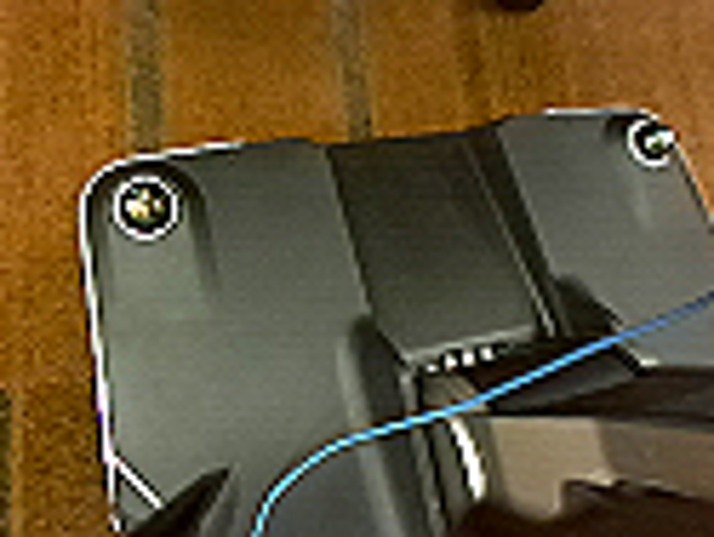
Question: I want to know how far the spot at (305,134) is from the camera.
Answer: The camera is 0.80 metres from the spot at (305,134).

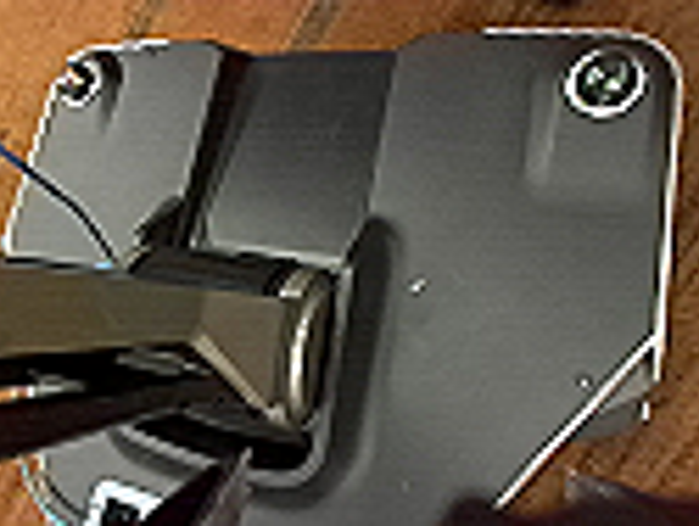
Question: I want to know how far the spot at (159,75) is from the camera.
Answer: The camera is 0.54 metres from the spot at (159,75).

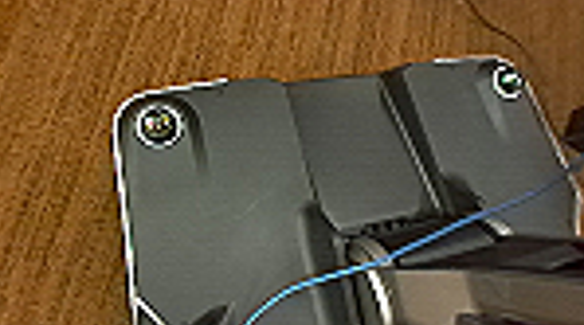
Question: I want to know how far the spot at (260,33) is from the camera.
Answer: The camera is 0.80 metres from the spot at (260,33).

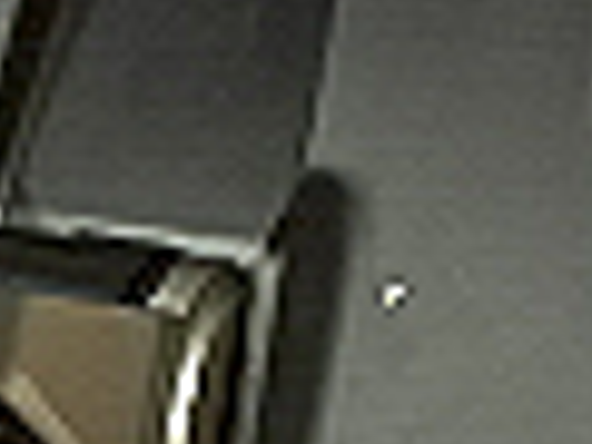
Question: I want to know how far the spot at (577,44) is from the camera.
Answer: The camera is 0.42 metres from the spot at (577,44).

